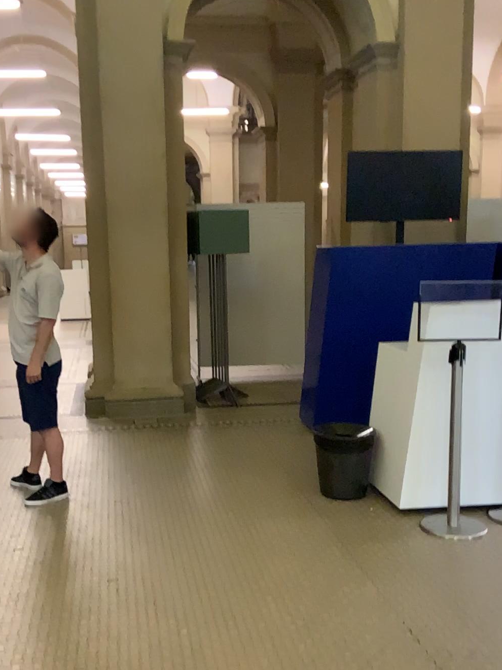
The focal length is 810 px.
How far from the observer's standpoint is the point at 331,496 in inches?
184

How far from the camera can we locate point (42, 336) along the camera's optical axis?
15.2 ft

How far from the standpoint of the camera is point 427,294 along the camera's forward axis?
4.24m

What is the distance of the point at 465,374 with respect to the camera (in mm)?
4255

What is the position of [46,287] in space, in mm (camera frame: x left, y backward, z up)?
(1156, -4556, 271)

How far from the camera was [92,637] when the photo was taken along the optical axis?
3.07 metres

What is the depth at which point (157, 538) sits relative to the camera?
4.10m

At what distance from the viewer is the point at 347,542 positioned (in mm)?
4060

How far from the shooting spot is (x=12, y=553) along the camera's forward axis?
3.91m

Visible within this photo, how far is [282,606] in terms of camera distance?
3.33 m
